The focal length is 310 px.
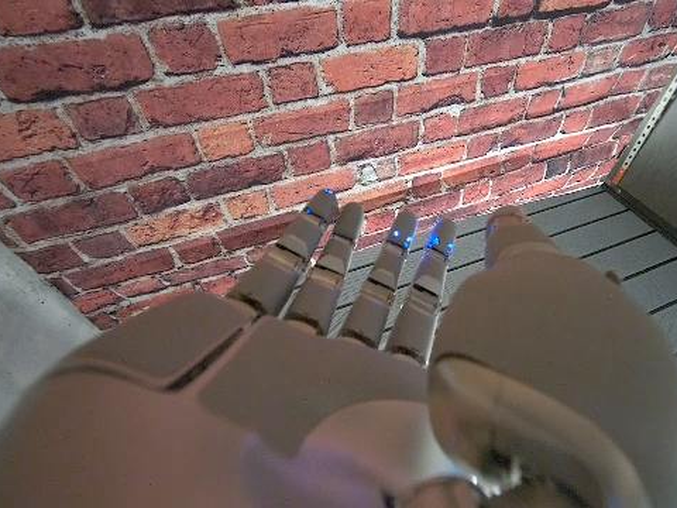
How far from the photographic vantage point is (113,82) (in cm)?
51.4

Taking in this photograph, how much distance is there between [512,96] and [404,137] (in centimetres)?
27.3

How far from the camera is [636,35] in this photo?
661 millimetres

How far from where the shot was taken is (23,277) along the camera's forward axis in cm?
68.8

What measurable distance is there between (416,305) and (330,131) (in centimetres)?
57.1

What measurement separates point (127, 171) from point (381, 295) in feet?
2.04

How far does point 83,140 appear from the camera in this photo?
55.5 centimetres

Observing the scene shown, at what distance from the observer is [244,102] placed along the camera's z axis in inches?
22.48

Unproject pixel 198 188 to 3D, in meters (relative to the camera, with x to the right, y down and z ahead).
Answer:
(-0.264, -0.116, 0.655)

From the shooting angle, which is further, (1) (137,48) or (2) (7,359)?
(2) (7,359)

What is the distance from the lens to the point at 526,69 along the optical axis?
650mm

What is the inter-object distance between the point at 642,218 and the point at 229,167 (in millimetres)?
2360

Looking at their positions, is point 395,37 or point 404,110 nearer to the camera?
point 395,37

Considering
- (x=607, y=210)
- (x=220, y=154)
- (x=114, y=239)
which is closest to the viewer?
(x=220, y=154)

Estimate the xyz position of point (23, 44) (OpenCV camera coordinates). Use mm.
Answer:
(-394, -245, 468)

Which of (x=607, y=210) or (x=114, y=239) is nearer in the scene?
(x=114, y=239)

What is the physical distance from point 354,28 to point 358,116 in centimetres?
13.7

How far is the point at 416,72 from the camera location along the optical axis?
1.973 feet

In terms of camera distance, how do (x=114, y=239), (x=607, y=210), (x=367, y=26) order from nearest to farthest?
(x=367, y=26) < (x=114, y=239) < (x=607, y=210)

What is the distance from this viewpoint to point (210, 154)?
616mm

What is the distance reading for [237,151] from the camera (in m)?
0.62

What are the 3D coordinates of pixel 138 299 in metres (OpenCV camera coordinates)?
(-0.455, 0.100, 0.799)

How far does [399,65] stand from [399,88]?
0.04 m
